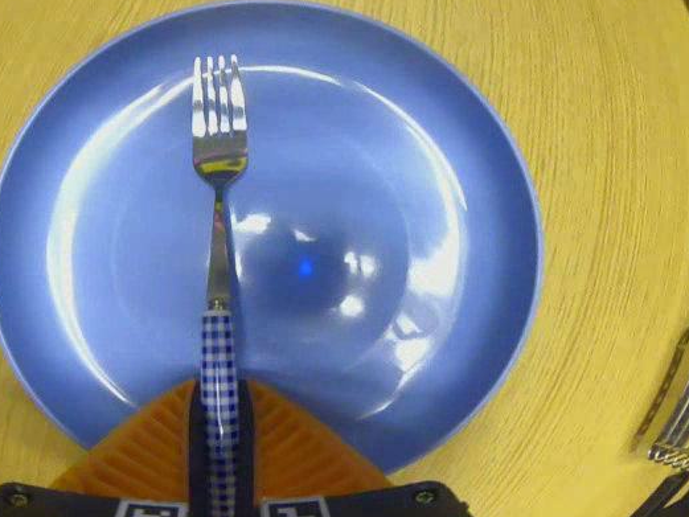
Compute the depth of point (369, 307) in camera coordinates. Round it. Approximately 16 cm.
I want to know how far point (78, 179) is from point (337, 306). Round it. Approximately 11 cm.
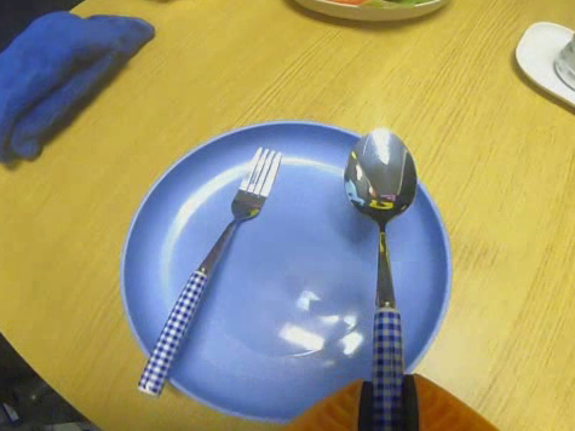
Compute the depth of point (373, 168) in camera coordinates. Round it. Approximately 20 cm.
I want to know how far point (134, 250) is from point (373, 168). Round it. Approximately 16 cm.
